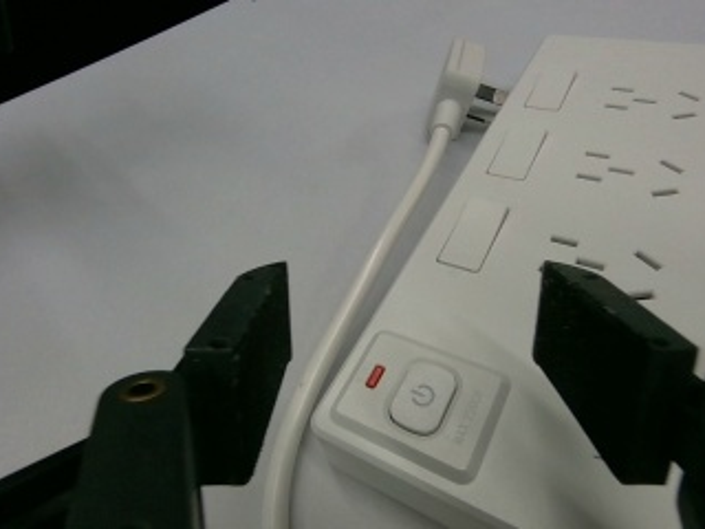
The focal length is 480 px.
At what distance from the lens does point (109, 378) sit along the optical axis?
0.573 ft

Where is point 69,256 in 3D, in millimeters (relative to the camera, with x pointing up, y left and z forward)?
(4, 130, 225)

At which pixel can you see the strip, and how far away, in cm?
(587, 188), 15.5 cm

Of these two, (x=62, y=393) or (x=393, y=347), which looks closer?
(x=393, y=347)

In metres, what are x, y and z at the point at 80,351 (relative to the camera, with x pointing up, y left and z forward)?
(-0.033, 0.103, 0.185)

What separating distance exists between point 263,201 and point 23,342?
0.112 m

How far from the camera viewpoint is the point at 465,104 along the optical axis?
0.207 meters

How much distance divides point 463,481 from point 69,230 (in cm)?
22.0

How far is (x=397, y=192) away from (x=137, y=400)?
0.528 ft

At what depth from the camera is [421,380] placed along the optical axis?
121mm

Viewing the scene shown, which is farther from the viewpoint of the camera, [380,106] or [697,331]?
[380,106]

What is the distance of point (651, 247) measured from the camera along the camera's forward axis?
0.135 meters

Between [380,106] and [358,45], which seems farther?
[358,45]

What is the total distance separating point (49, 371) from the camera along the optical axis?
18.2 centimetres

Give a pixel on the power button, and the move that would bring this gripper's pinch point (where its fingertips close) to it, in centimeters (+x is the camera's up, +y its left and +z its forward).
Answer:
[424,393], offset (-2.6, -0.4, 0.6)

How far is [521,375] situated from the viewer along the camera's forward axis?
0.389 feet

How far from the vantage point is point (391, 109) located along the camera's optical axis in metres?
0.255

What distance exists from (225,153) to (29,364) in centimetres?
13.3

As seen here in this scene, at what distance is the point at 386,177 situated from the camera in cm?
21.8
